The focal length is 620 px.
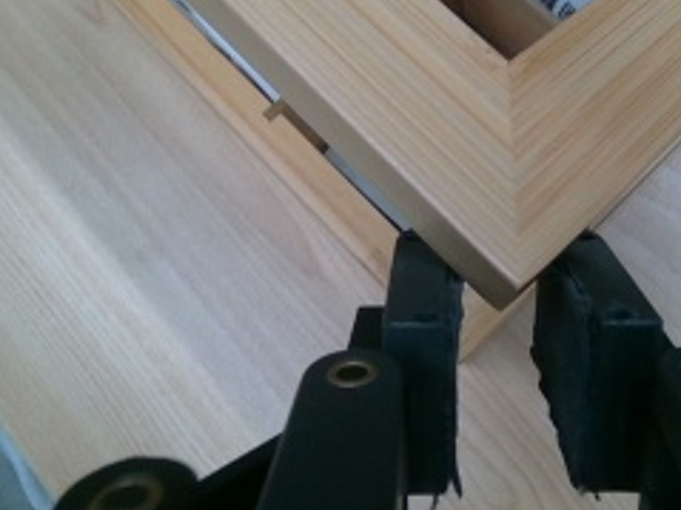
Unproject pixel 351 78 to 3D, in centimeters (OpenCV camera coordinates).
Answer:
(0.2, -2.6, 9.2)

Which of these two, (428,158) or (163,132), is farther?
(163,132)

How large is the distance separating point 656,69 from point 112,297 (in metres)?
0.213

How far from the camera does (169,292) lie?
0.244 meters

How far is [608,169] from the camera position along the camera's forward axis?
8.4 centimetres

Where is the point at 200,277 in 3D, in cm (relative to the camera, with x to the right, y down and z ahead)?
(-5.0, 0.8, 24.2)

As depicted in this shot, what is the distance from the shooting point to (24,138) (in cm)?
26.9

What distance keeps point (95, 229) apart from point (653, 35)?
0.719 ft

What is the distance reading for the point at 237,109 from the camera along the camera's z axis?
0.166m

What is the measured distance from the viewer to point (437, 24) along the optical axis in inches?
3.61

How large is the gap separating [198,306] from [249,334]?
23mm

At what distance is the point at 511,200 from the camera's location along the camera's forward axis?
8.4 centimetres

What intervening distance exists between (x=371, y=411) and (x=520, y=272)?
3.0 centimetres

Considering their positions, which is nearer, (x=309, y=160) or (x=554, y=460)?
(x=309, y=160)

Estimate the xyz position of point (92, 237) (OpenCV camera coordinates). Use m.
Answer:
(-0.093, -0.007, 0.254)

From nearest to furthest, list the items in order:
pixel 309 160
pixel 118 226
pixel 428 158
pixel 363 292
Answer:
1. pixel 428 158
2. pixel 309 160
3. pixel 363 292
4. pixel 118 226

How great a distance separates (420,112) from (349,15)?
1.9cm

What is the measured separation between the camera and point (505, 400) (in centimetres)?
21.0

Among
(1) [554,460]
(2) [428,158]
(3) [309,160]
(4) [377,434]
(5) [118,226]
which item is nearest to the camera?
(4) [377,434]

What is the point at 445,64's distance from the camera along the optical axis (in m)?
0.090

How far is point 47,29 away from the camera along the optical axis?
276mm

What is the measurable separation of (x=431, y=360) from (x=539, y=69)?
0.152ft
